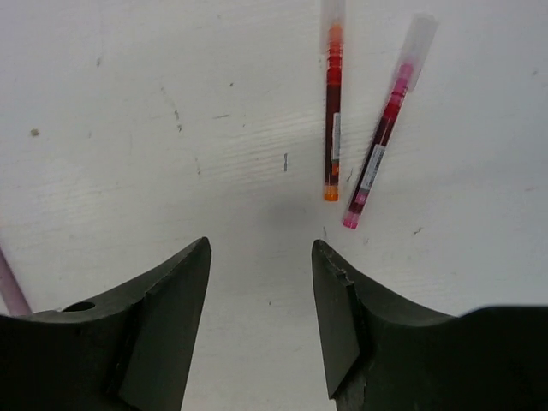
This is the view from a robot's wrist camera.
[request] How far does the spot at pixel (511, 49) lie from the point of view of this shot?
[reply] around 8.2 inches
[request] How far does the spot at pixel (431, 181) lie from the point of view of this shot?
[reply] around 8.9 inches
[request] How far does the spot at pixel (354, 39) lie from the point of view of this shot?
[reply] around 8.5 inches
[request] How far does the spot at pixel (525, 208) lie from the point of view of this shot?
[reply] around 8.7 inches
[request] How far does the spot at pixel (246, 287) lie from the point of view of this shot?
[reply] around 9.9 inches
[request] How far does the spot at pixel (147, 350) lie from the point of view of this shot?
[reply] around 3.1 inches
